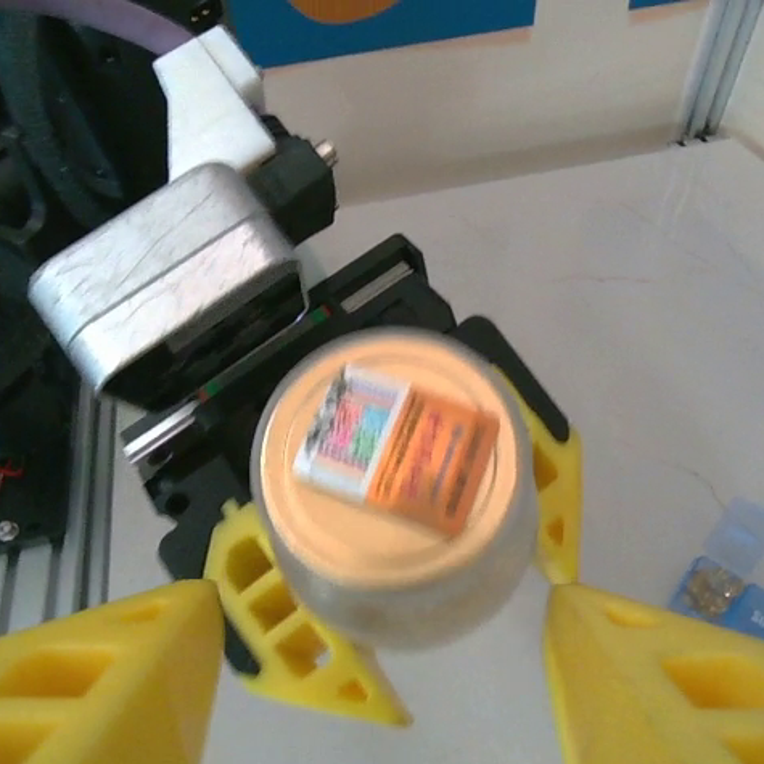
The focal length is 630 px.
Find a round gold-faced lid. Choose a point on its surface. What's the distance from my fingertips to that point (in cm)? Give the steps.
Where the fingertips would meet: at (383, 611), depth: about 9.4 cm
Round gold-faced lid: at (357, 542), depth: about 8.4 cm
Ahead = object depth - fingertip depth = 8.4 - 9.4 = -1.0 cm
Right of the fingertips: about -0.4 cm
Down from the fingertips: about -1.3 cm
Total distance = sqrt(ahead^2 + right^2 + down^2) = sqrt((-1.0)^2 + (-0.4)^2 + (-1.3)^2) = 1.7 cm
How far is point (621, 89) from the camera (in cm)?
74.2
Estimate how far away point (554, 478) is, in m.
0.153
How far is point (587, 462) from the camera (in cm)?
45.2
